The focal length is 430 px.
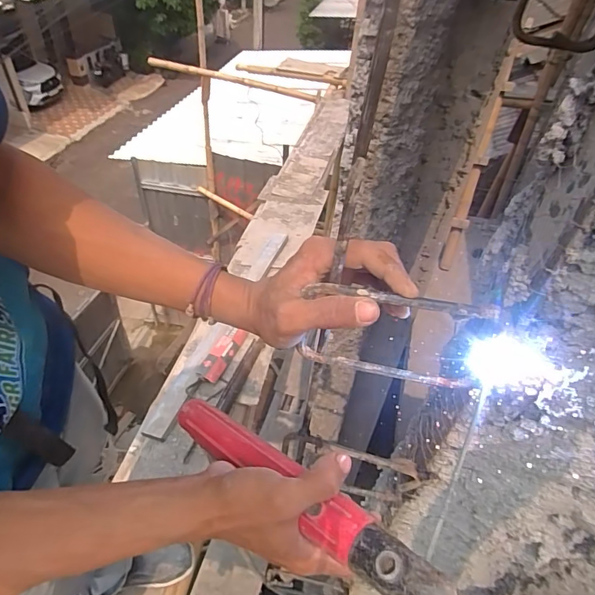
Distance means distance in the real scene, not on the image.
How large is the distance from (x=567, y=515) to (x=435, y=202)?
0.64 metres

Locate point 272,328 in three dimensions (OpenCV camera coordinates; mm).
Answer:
(-18, 22, 302)

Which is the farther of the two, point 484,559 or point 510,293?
point 484,559

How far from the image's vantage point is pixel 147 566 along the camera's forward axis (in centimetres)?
102.5

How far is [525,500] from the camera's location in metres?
0.40

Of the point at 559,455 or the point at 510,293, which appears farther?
the point at 559,455

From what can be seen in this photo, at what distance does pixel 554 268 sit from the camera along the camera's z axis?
252 mm

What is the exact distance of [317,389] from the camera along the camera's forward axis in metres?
0.92

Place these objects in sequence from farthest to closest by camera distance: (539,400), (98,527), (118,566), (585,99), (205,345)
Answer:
(205,345) → (118,566) → (539,400) → (98,527) → (585,99)

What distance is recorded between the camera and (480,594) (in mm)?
561

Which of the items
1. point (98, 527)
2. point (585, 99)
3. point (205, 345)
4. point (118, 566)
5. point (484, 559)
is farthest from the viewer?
point (205, 345)

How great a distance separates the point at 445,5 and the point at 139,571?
124.2 centimetres

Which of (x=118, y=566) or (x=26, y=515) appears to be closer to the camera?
(x=26, y=515)

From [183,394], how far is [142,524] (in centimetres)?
122.4

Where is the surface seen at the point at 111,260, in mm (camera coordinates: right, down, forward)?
(-144, -29, 333)

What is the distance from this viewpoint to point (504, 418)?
0.35m

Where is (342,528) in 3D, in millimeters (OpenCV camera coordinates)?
(28, 144, 267)

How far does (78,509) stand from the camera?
0.29 metres

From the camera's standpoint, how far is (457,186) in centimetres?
85.4

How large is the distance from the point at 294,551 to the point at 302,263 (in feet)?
0.65

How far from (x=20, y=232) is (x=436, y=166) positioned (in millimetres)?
742

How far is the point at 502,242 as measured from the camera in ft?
1.06

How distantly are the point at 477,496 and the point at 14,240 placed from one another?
1.559 ft
